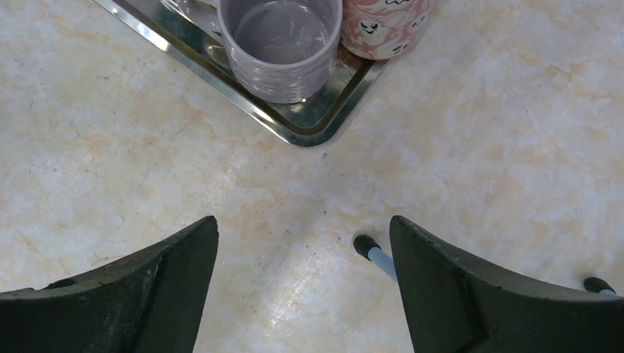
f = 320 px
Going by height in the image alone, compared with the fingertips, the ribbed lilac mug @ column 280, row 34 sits higher.
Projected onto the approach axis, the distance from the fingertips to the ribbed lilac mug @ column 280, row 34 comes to 22.7 cm.
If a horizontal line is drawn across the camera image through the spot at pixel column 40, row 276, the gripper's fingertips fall above it.
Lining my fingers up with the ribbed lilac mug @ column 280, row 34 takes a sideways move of 2.6 cm left.
